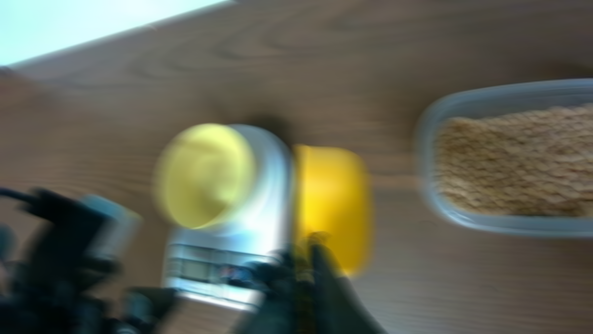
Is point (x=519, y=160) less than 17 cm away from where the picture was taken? Nope.
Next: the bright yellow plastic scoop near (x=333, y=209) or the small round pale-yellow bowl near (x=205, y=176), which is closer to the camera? The bright yellow plastic scoop.
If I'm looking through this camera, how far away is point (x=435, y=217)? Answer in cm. ~30.6 cm.
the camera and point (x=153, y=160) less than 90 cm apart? Yep.
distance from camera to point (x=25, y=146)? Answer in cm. ~63.7 cm.
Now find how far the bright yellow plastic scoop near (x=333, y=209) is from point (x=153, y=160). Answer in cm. ~43.9 cm.
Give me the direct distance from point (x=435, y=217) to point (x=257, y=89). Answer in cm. ~29.3 cm.
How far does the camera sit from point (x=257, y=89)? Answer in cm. ~44.4 cm.
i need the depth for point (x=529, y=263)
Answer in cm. ~26.7 cm.
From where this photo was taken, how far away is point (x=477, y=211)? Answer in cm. ~24.2 cm.
